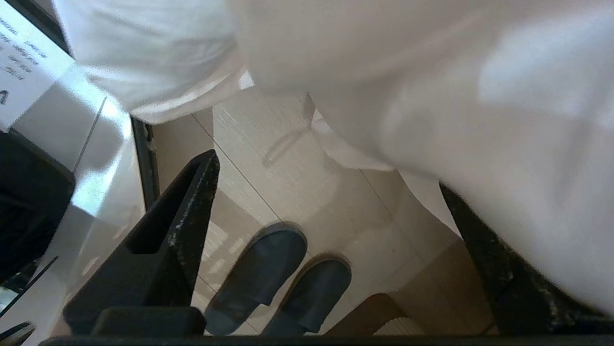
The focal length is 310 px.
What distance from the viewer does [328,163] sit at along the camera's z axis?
2.088 feet

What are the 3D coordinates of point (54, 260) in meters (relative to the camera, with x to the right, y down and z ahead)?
(-0.287, 0.096, 0.343)

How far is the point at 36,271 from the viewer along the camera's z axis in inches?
13.55

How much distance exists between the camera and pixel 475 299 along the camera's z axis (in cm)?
84.4

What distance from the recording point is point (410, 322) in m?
0.691

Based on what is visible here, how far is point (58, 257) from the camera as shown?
34.3 centimetres

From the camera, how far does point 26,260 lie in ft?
1.098

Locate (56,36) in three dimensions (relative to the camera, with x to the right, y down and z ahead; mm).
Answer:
(-254, -139, 305)

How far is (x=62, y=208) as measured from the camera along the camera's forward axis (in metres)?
0.329

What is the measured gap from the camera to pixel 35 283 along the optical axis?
1.134 ft

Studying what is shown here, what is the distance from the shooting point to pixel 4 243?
0.318 meters
